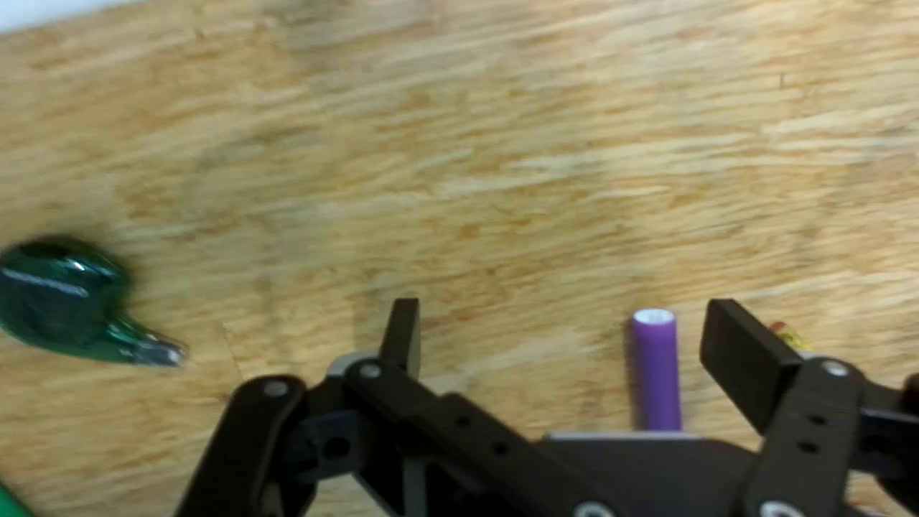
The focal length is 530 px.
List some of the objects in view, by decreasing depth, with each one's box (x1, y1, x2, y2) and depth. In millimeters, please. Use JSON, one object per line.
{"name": "green object", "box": [0, 236, 185, 366], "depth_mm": 227}
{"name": "purple marker", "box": [633, 308, 682, 431], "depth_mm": 227}

